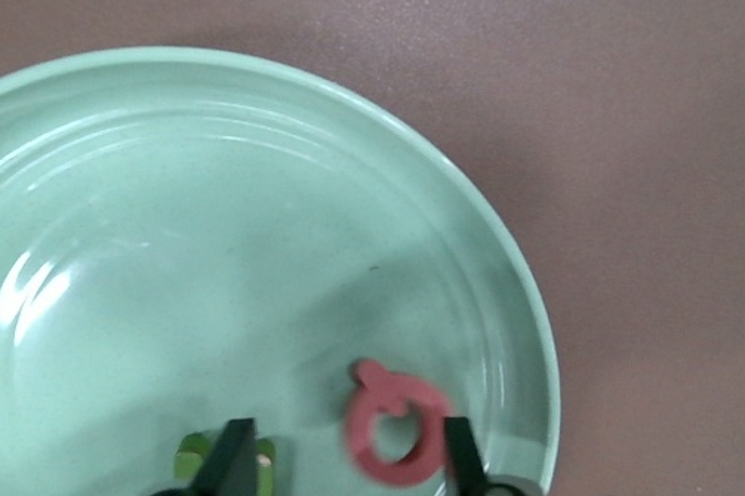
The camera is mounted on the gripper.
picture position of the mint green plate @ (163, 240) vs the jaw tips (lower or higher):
higher
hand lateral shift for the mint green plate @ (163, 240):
left 0.05 m
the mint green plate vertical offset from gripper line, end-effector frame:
up 0.06 m
